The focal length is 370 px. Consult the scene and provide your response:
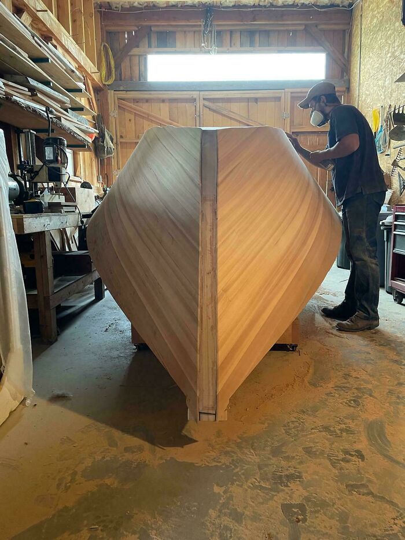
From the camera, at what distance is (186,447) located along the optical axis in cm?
133

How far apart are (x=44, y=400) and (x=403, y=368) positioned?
181 centimetres

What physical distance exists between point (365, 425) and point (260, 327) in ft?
1.92

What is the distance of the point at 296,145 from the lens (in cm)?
258

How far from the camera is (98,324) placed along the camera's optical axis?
278 centimetres

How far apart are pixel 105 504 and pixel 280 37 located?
828 cm

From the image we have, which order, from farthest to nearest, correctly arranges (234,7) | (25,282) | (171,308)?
1. (234,7)
2. (25,282)
3. (171,308)

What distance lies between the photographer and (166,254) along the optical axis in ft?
5.00

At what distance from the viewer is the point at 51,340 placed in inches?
93.1

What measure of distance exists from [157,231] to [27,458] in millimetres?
981

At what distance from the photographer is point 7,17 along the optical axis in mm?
2660

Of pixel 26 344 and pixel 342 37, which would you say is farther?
pixel 342 37

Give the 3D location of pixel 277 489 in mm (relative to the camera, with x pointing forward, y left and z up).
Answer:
(1111, -227, -663)

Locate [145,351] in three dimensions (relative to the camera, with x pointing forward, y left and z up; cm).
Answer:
(227, 35, -50)

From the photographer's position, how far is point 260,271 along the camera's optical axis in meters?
1.50

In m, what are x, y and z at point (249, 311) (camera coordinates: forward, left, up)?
(1.40, -0.18, -0.16)

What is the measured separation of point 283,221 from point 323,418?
870 millimetres

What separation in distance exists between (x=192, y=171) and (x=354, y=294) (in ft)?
5.49

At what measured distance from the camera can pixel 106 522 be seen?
99cm

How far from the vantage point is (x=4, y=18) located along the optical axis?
2.64 metres

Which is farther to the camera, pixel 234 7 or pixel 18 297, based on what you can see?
pixel 234 7

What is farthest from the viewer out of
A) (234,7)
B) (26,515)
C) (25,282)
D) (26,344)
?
(234,7)

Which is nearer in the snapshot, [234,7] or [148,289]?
[148,289]
